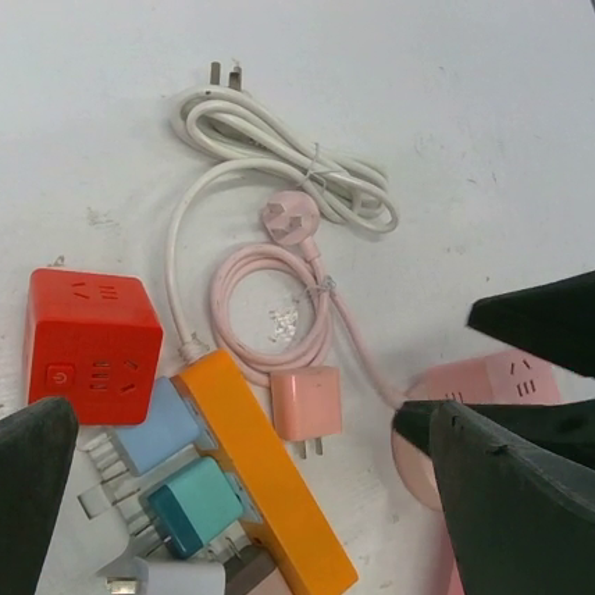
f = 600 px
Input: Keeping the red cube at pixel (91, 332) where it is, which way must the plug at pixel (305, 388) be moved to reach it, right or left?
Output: Left.
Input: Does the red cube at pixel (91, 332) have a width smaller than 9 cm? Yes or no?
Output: Yes.
